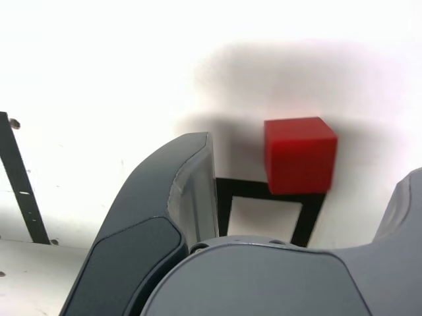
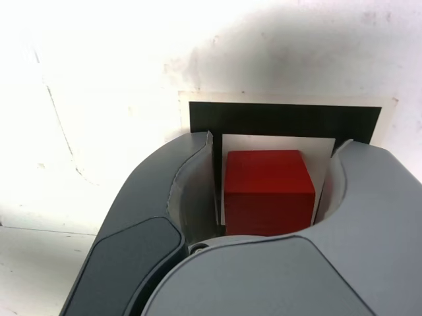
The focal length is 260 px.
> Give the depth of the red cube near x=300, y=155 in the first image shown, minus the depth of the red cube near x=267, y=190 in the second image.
47 mm
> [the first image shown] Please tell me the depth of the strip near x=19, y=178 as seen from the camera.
237 mm
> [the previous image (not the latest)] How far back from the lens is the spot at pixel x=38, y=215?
258 mm
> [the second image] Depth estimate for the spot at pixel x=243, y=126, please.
141 mm
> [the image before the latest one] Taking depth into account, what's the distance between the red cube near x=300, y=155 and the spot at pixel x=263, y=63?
67 mm
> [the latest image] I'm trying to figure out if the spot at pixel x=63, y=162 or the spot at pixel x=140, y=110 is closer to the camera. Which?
The spot at pixel x=140, y=110
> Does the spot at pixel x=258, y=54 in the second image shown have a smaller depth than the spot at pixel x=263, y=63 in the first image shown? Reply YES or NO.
YES
